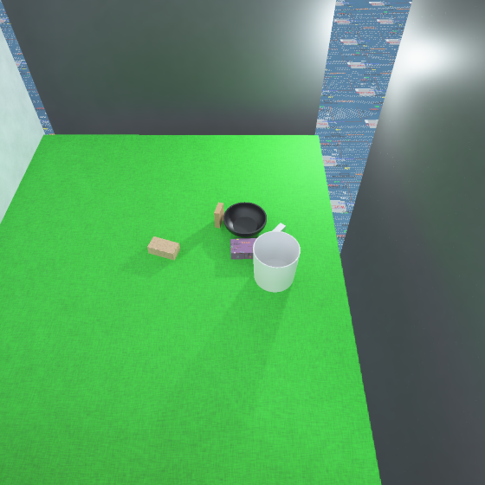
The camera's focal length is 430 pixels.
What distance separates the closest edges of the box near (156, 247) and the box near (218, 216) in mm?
118
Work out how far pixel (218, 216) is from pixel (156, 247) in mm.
182
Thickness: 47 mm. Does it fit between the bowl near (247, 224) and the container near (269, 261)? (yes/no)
yes
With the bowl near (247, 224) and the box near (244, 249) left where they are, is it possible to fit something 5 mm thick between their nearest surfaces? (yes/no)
yes
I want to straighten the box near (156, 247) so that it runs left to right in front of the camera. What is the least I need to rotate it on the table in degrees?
19
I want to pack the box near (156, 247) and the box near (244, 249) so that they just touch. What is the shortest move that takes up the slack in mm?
132
